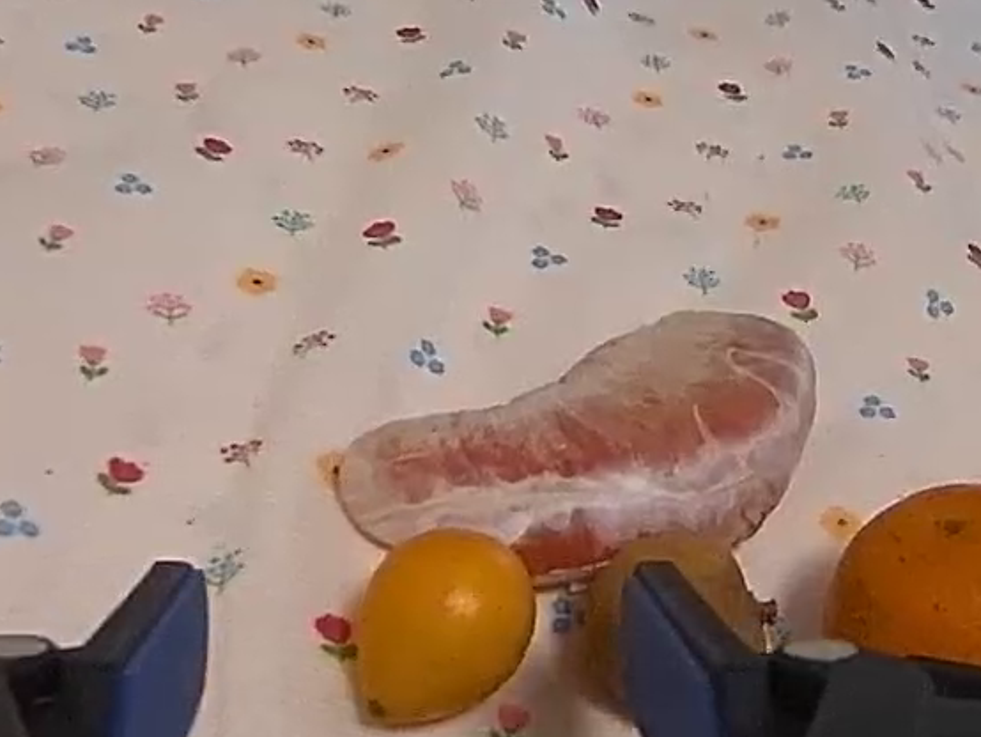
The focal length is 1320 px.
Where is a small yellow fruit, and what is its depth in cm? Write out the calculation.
Position in the image: (448, 601)
Edge pixels: (443, 530), (443, 716)
Apparent size = 716 − 530 = 186 px
Actual size ≈ 2.6 cm
Depth = focal length × actual size ÷ apparent size = 1320 × 2.6 ÷ 186 = 18.5 cm
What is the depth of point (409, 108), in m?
0.29
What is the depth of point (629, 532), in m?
0.19
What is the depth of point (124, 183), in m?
0.26
